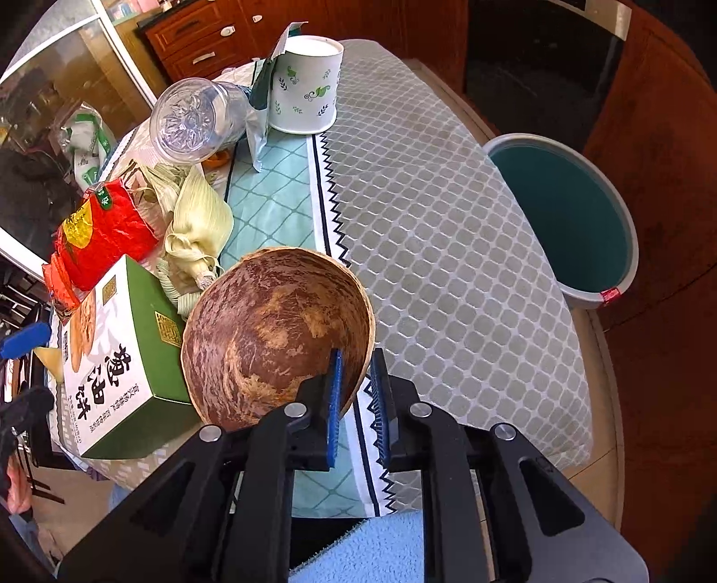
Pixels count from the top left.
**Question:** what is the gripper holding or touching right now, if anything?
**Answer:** its jaws are at the edge of the brown bowl, seemingly about to grip or already gripping the rim.

**Question:** The bin seen at x=565, y=219 vs the spot seen at x=448, y=233: is the first one farther from the camera?
**Answer:** yes

**Question:** I'd like to know which is nearer the camera: the spot at pixel x=220, y=245 or the spot at pixel x=374, y=493.
**Answer:** the spot at pixel x=374, y=493

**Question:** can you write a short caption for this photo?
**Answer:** a gripper reaches over a cluttered table with a brown bowl, a green and white box and dried husks.

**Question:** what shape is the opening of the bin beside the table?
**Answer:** round

